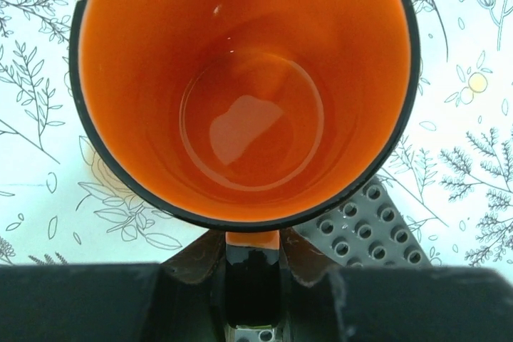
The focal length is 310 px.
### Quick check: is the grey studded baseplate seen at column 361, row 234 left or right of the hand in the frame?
Right.

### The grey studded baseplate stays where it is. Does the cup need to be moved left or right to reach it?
Right.

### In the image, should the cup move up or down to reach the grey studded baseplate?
Down.

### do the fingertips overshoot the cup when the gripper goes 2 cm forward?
Nope.

